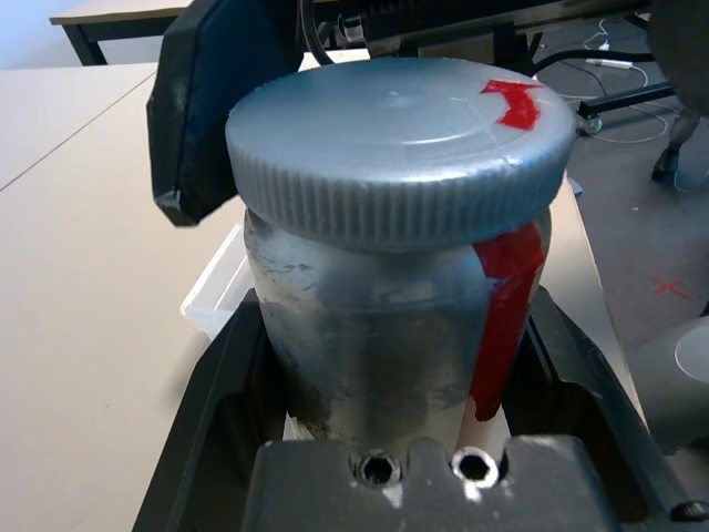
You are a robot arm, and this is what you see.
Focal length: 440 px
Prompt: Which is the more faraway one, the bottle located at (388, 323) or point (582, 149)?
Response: point (582, 149)

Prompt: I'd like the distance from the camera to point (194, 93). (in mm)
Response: 77 millimeters

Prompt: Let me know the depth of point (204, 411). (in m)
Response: 0.081 meters

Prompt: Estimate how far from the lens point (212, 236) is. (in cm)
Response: 37.4 centimeters

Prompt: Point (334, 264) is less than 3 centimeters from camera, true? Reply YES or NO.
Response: NO

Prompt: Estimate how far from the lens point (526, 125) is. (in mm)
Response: 69 millimeters

